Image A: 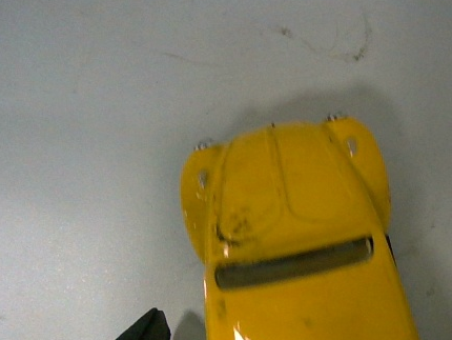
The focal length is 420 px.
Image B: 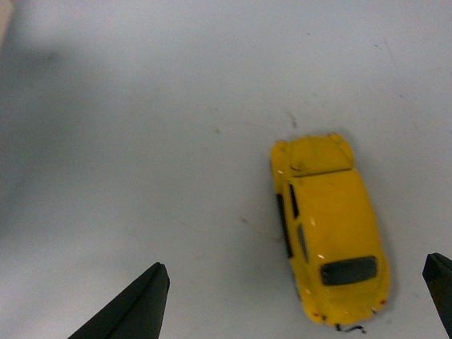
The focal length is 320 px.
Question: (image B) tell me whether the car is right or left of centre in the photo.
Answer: right

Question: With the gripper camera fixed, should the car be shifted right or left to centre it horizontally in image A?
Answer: left

